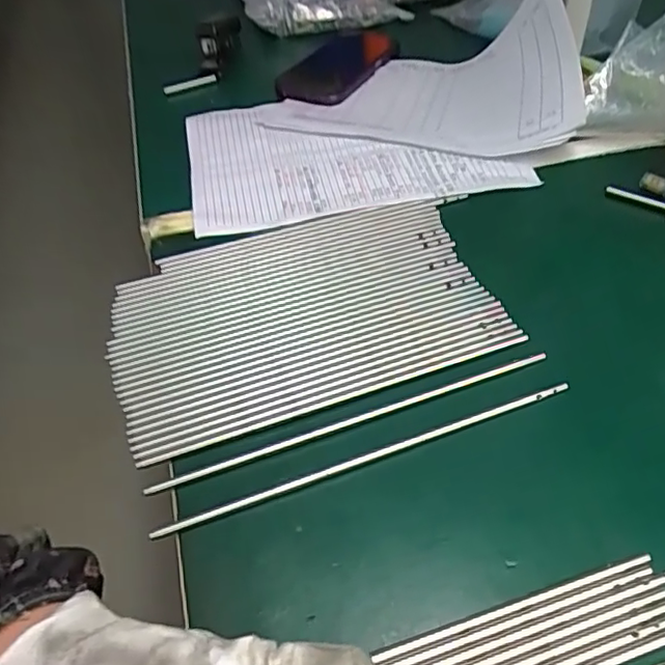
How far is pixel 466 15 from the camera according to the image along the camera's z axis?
785 millimetres

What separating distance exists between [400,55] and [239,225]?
0.389 meters

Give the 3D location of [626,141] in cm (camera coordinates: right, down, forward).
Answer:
(27.6, -17.6, 54.9)

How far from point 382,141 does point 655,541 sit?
413mm

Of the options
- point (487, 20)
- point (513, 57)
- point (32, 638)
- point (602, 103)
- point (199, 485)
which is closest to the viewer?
point (32, 638)

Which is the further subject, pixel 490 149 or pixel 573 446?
pixel 490 149

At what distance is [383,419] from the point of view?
358 mm

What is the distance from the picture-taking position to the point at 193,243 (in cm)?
48.4

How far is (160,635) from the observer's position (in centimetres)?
25.5

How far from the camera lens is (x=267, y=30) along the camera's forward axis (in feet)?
2.640

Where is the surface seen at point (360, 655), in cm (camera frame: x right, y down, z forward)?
(1.3, 13.8, 24.8)

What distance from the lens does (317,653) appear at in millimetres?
248

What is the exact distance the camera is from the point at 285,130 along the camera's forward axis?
59.7cm

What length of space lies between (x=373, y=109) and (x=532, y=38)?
18.1 centimetres

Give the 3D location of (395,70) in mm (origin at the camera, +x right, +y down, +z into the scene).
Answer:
(80, -305, 723)

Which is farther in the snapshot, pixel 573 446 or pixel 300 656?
pixel 573 446

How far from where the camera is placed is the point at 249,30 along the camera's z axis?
796mm

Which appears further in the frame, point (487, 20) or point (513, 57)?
point (487, 20)

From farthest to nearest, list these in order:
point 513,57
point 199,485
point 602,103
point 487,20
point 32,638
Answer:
point 487,20 → point 513,57 → point 602,103 → point 199,485 → point 32,638

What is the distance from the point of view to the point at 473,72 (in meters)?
0.699

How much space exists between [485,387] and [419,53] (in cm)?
54.9

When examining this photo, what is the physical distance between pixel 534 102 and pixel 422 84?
166 mm

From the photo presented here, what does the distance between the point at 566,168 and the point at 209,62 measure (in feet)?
1.402
